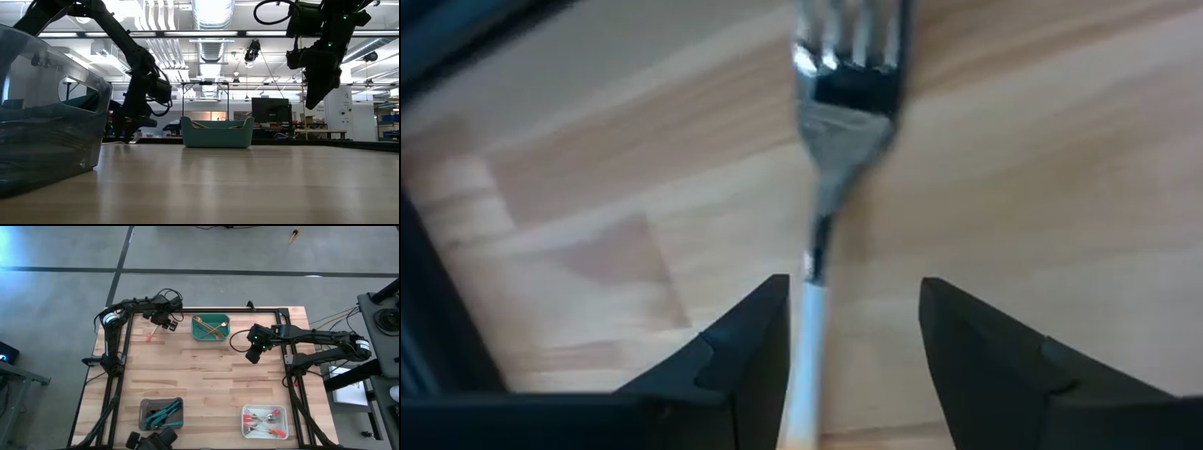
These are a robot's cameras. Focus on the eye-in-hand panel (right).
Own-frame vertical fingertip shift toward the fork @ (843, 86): up
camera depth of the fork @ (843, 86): 0.107 metres
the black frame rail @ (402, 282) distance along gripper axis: 0.052 metres
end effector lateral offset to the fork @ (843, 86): left 0.003 metres
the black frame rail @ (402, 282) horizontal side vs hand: left
